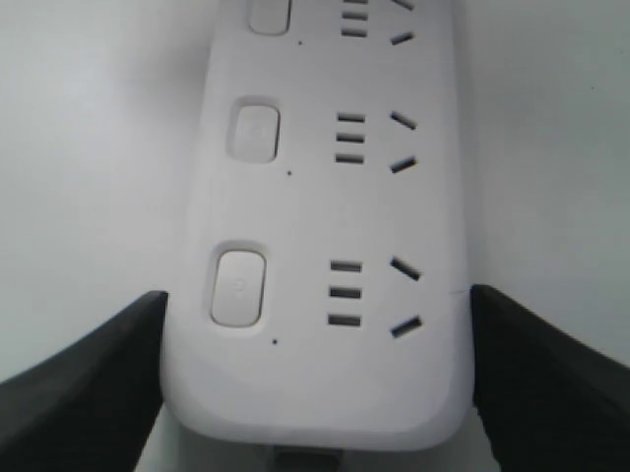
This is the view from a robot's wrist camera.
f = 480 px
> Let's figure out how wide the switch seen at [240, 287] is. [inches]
0.4 in
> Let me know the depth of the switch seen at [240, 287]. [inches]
4.2 in
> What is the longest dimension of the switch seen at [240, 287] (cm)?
1.7 cm
